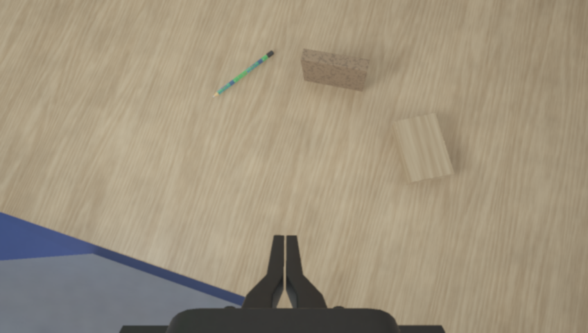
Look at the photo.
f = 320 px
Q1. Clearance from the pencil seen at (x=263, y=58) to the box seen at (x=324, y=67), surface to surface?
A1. around 6.0 centimetres

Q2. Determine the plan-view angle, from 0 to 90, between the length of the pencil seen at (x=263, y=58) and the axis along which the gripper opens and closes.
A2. around 38°

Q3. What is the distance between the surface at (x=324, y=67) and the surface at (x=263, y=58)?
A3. around 11.4 centimetres

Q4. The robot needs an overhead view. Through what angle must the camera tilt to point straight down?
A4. around 14°

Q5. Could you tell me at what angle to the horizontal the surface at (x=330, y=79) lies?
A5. around 90°

